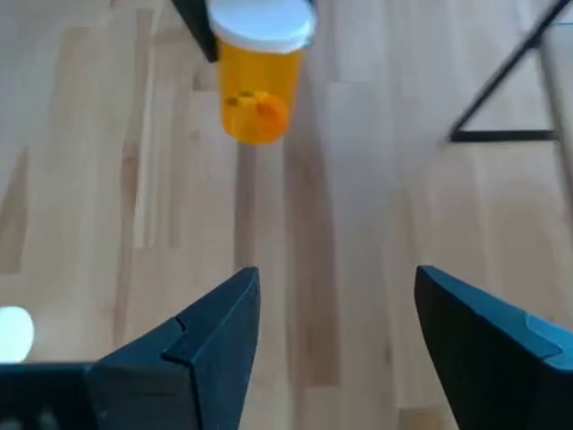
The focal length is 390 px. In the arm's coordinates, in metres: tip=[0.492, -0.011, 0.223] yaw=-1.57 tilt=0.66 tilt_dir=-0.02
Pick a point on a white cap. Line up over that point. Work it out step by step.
White cap: at (264, 25)
Going straight down, the gripper lands at: (315, 317)
Offset right in the image: about -0.029 m
Offset up in the image: about 0.109 m
Image right, in the arm's axes = (cos(yaw), sin(yaw)) = (cos(-1.57), sin(-1.57)) = (0.001, -1.000)
Image up, in the arm's axes = (-sin(yaw), cos(yaw)) = (1.000, 0.001)
Move = offset right * image right + offset up * image up = -0.029 * (0.001, -1.000) + 0.109 * (1.000, 0.001) = (0.109, 0.029) m
Goal = tip + move = (0.492, -0.011) + (0.109, 0.029) = (0.601, 0.018) m
Length of the move = sqrt(0.109^2 + 0.029^2) = 0.113 m
Already lined up (within 0.02 m)? 0.113 >= 0.02, so no
